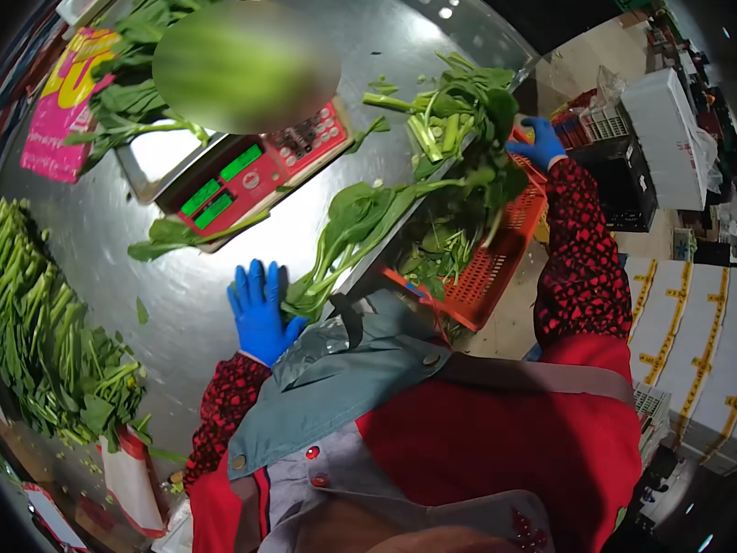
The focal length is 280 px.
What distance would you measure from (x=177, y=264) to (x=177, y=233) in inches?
3.21

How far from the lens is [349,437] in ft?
0.622

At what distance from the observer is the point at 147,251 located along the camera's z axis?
37.1cm

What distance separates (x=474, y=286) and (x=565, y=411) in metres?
0.707

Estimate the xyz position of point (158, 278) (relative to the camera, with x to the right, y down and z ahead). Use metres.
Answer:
(-0.362, 0.005, 0.389)

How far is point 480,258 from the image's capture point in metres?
0.849

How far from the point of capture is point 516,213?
794mm

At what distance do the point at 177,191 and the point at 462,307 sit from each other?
29.42 inches

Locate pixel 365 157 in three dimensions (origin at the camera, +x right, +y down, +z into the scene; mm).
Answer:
(-6, -197, 440)

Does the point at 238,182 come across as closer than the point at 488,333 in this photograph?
Yes

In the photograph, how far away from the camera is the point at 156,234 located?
371 mm

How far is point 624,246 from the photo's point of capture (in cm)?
145.4

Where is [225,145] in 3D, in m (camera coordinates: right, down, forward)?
(-0.193, -0.175, 0.315)

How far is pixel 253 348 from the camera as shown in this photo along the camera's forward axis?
0.405m

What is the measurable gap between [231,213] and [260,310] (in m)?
0.154

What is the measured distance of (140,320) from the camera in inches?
15.16

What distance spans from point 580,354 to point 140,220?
62.2cm

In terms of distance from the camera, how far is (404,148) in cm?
45.5

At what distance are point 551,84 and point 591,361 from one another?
6.345ft
